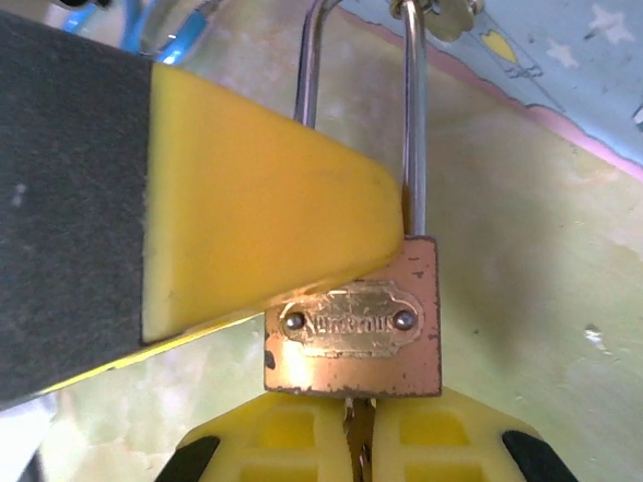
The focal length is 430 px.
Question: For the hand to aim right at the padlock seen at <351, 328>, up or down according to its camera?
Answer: up

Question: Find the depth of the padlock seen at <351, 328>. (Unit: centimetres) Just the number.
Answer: 6.7

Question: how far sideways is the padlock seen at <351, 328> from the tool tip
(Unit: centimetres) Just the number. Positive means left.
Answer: 0.2

